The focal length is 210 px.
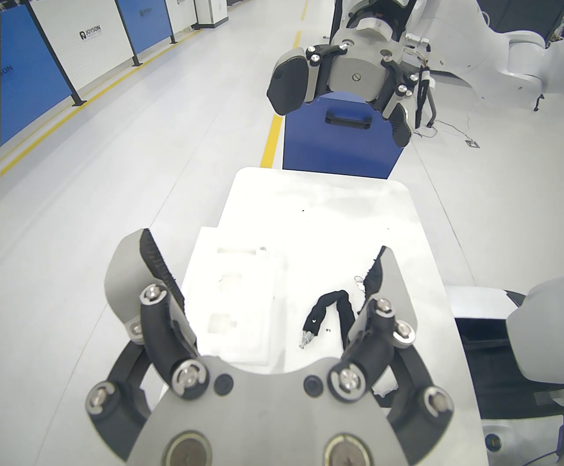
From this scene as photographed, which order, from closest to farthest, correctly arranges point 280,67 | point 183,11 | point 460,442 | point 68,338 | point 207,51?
point 280,67 < point 460,442 < point 68,338 < point 207,51 < point 183,11

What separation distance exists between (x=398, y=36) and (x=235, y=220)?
50.8 cm

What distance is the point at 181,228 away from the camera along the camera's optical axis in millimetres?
1388

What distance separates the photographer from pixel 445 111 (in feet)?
7.970

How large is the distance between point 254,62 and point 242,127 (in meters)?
2.022

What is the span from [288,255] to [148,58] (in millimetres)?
4924

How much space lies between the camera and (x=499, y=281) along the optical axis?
3.891 feet

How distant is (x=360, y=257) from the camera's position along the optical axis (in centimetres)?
55.1

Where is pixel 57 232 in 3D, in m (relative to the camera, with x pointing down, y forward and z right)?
(-0.032, 1.385, -1.487)

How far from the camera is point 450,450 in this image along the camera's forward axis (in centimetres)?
31.4

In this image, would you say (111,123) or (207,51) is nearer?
(111,123)

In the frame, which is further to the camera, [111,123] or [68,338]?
[111,123]

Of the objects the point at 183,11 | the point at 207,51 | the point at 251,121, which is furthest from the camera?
the point at 183,11

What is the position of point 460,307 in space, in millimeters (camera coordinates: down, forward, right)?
(255, 724, 690)

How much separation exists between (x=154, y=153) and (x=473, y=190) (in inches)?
108.31

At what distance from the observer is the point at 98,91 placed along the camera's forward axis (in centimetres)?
274.3

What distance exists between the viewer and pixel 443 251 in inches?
51.55

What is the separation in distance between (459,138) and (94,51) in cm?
467.9

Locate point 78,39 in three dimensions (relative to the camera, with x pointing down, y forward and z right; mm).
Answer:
(-2511, 2336, -2440)

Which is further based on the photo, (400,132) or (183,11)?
(183,11)

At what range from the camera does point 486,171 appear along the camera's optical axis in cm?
178.8

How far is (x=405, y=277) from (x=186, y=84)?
343.3 cm

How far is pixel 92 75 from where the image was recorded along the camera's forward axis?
2693 millimetres
